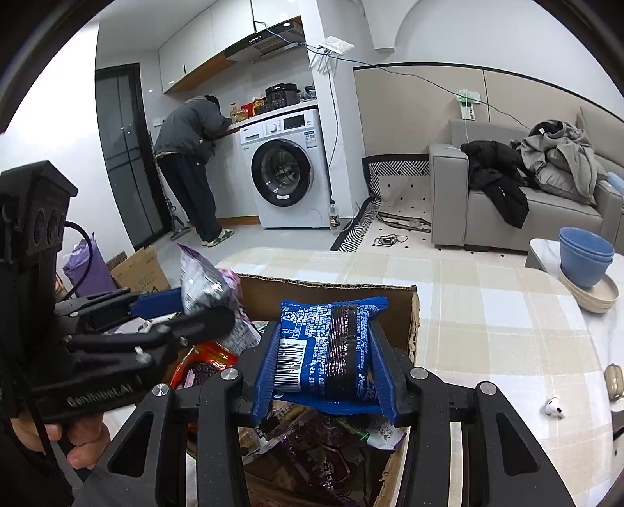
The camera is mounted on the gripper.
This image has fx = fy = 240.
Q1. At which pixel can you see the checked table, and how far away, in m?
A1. (487, 312), 0.28 m

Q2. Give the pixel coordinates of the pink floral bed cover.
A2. This image doesn't seem to have a pink floral bed cover in it.

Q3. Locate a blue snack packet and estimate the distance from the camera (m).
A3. (327, 347), 0.11 m

